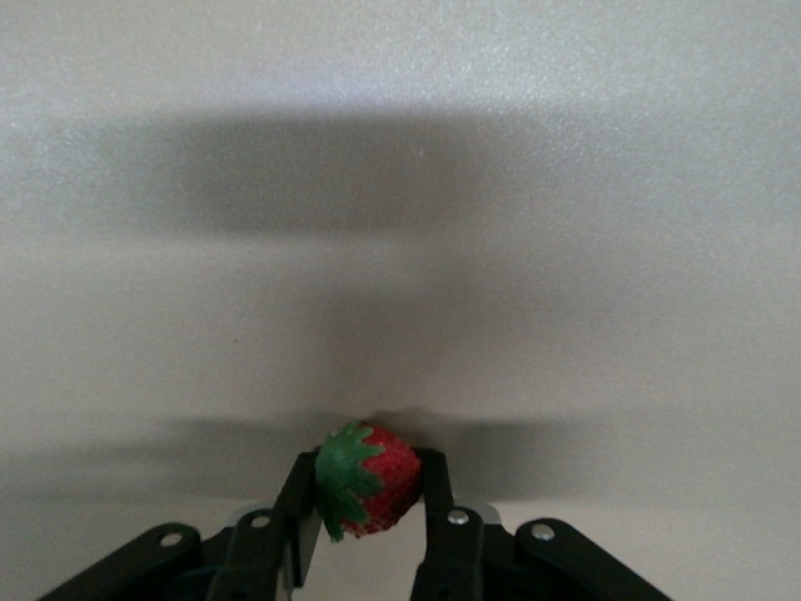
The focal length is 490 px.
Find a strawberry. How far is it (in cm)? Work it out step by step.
Pixel: (366, 468)
Edge pixels: (363, 422), (373, 533)
Size in the image = sqrt((373 - 363)^2 + (533 - 422)^2) = 111 px
Physical size ≈ 3.1 cm
Distance = focal length * physical size / size in the image = 490 * 3.1 / 111 = 13.7 cm
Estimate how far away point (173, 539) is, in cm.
10.8
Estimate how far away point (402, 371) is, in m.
0.146
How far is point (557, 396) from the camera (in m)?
0.145
